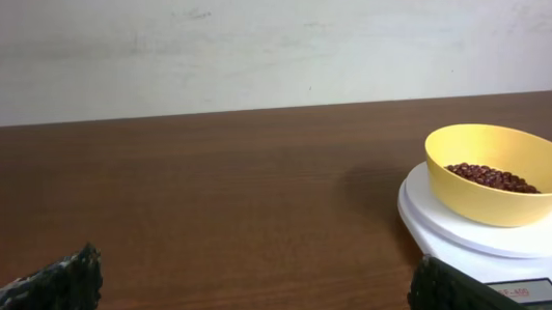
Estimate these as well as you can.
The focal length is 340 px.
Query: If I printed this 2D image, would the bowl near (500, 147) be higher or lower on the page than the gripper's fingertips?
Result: higher
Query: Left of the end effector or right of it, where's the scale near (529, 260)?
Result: right
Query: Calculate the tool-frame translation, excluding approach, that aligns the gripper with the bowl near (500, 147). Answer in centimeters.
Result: right 24.5cm and down 7.3cm
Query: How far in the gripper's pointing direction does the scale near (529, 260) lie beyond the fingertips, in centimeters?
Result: 13.5cm
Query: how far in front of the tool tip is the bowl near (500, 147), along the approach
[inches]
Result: 9.5in
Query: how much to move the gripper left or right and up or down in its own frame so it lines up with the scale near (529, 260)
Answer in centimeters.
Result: right 21.9cm and down 12.6cm
